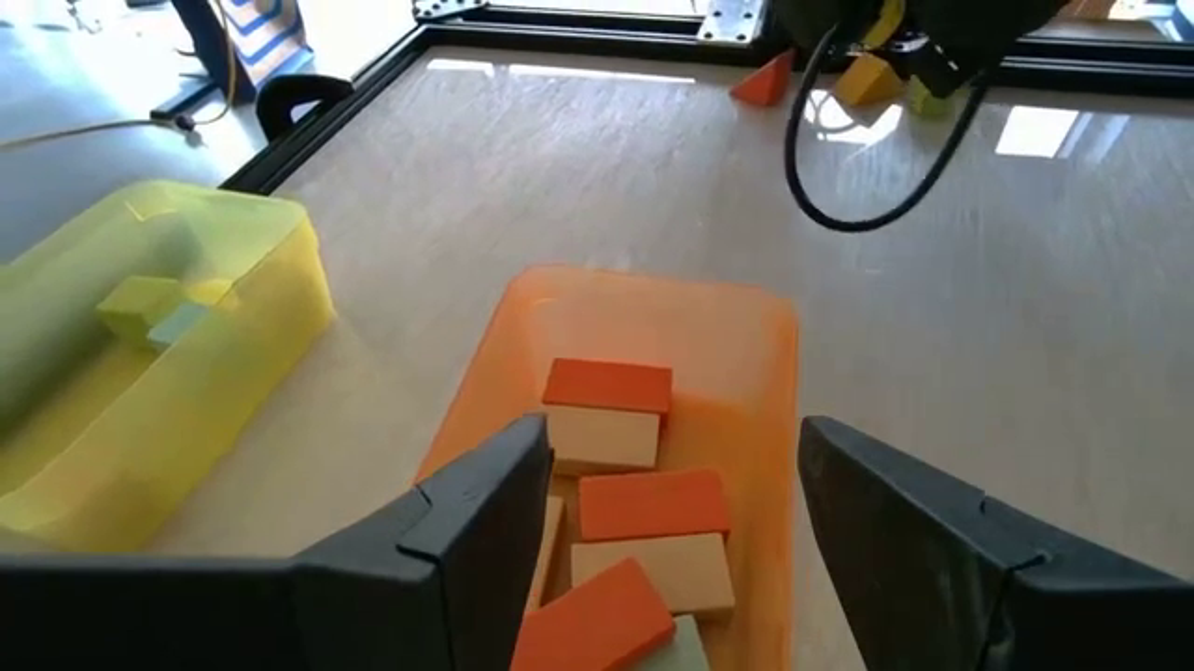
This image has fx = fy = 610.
**Assuming identical actual sizes, which would cover fewer pixels: the red triangular block seen at 760,90 or the plain wooden block seen at 603,440?**
the red triangular block

**Cutting a strip off one side of this photo to lose the red triangular block seen at 760,90 but keep the green block seen at 142,299, which side should I cut, left or right?**
right

**If a laser dot intended for the plain wooden block seen at 603,440 fell on the green block seen at 142,299, would the dot be off to the left or right of where it should be?**
left

